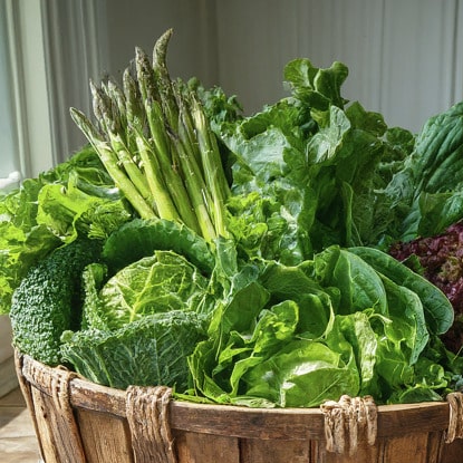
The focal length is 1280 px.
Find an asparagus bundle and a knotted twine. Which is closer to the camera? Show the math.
Asparagus bundle: pixel (160, 144), depth ≈ 122.3 cm
Knotted twine: pixel (349, 422), depth ≈ 100.4 cm
Compare the depths: 100.4 < 122.3
Closer: knotted twine
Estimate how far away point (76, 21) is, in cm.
151.0
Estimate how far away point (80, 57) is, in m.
1.520
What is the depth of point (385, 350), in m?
1.066
